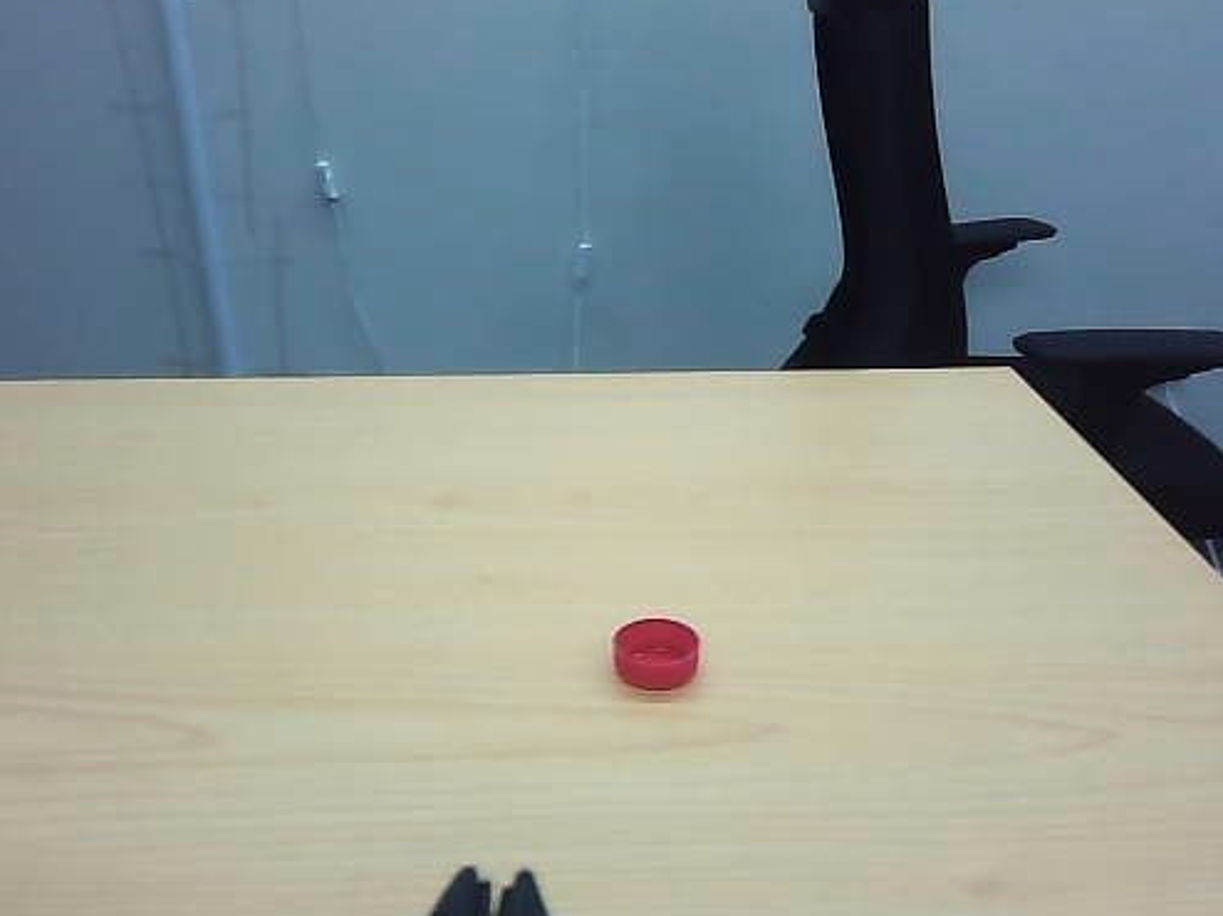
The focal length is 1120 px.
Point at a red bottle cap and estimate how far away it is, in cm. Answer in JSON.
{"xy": [657, 654], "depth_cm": 42.3}
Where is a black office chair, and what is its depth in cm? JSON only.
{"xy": [914, 167], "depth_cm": 122.5}
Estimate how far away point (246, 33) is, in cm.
175.6
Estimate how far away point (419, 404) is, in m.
0.685
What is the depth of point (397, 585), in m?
0.485
